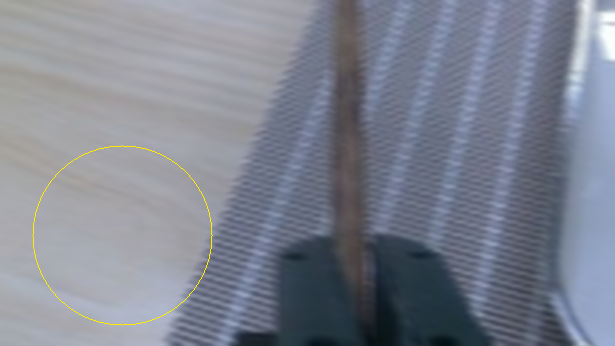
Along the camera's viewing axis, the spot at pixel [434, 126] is 184 mm out.
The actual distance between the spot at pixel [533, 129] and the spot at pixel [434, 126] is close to 25 mm.
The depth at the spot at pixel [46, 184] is 177 mm.
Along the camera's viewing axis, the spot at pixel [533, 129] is 183 mm out.
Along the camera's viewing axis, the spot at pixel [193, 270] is 161 mm out.
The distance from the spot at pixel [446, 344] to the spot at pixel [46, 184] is 130 mm.
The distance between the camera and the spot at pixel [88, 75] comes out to 200 mm.
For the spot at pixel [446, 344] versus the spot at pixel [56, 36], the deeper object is the spot at pixel [56, 36].
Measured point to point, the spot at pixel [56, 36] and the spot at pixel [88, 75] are 20 mm apart.
